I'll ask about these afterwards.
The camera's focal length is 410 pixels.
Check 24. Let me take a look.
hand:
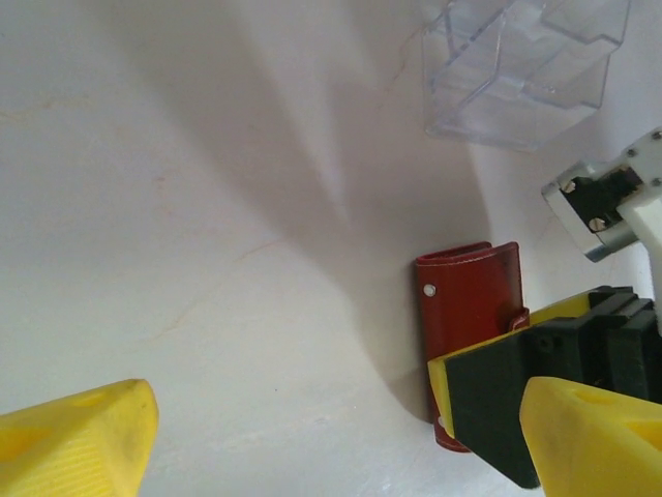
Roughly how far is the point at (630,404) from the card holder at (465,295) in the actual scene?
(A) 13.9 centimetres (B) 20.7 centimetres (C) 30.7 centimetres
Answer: (A)
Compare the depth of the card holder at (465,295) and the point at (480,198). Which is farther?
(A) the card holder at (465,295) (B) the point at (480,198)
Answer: (B)
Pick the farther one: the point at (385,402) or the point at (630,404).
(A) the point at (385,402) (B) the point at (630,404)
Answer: (A)
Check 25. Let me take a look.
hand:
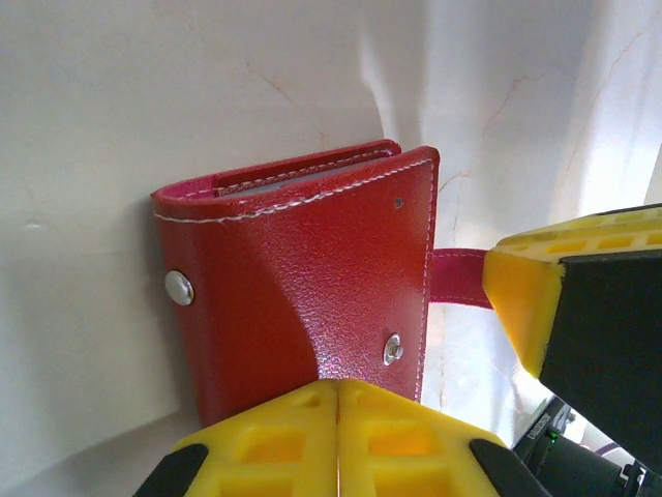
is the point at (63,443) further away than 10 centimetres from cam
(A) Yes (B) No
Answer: (B)
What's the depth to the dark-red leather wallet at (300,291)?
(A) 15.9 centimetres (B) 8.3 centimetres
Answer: (B)
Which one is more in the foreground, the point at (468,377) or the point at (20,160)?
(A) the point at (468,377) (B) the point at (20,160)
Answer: (B)
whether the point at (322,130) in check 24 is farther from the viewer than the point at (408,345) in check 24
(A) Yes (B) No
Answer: (B)
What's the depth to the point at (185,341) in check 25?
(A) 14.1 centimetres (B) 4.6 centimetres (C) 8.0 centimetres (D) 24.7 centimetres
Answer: (C)
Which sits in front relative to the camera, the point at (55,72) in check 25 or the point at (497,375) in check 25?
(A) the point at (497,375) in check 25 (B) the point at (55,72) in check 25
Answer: (B)
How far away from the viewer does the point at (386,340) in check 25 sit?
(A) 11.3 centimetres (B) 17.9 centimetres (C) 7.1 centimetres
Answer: (A)
